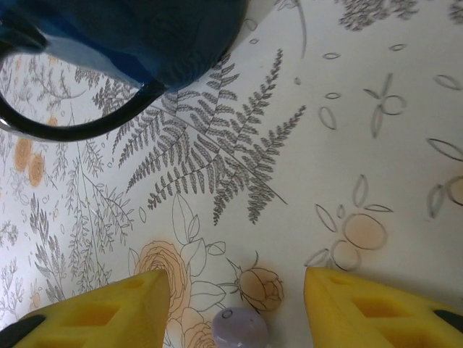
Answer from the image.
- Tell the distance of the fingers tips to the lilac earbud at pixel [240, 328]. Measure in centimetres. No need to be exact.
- I estimate 2 cm.
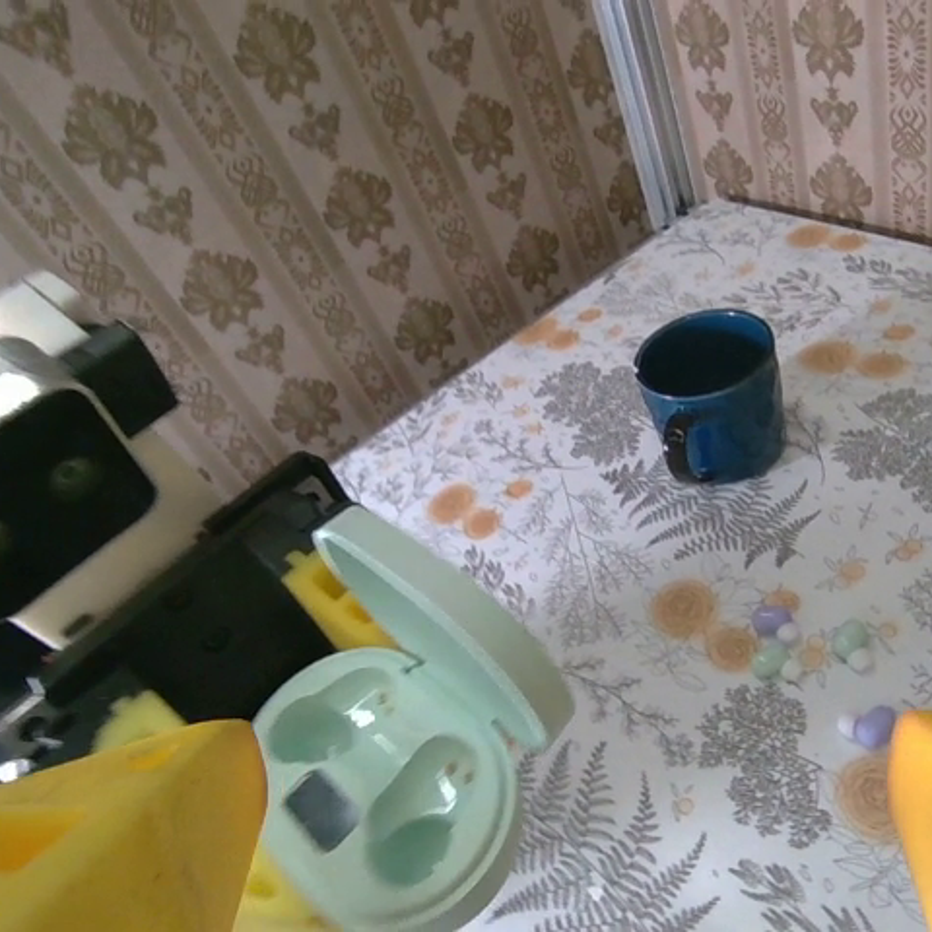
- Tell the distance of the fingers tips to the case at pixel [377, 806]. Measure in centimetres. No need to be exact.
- I estimate 5 cm.
